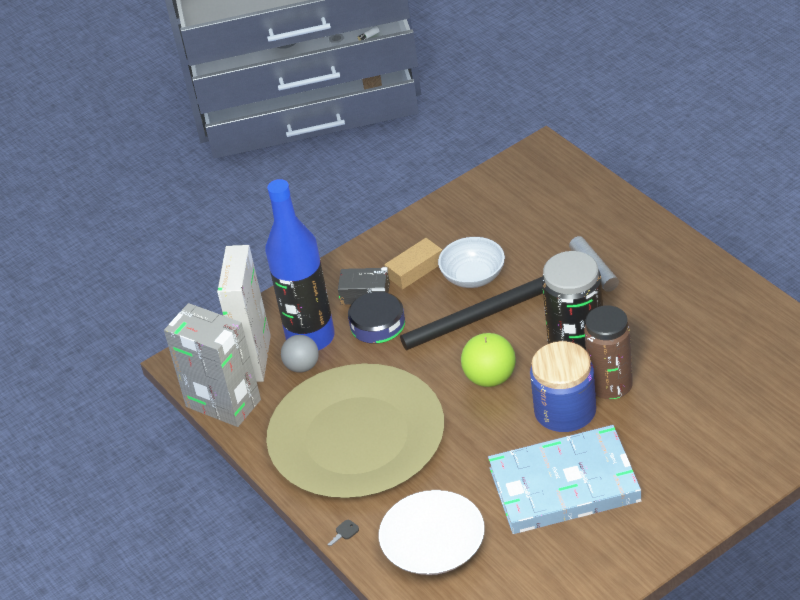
<question>Which sits in front relative to the camera, the spot at pixel column 264, row 271 or the bowl at column 431, row 532?</question>
<answer>The bowl at column 431, row 532 is closer to the camera.</answer>
<question>Estimate how far from the lens the box at column 245, row 303 is.</question>
<answer>Close to 2.78 m.</answer>
<question>what is distance between the box at column 245, row 303 and the bowl at column 431, row 532</question>
<answer>Roughly 0.44 m in a straight line.</answer>
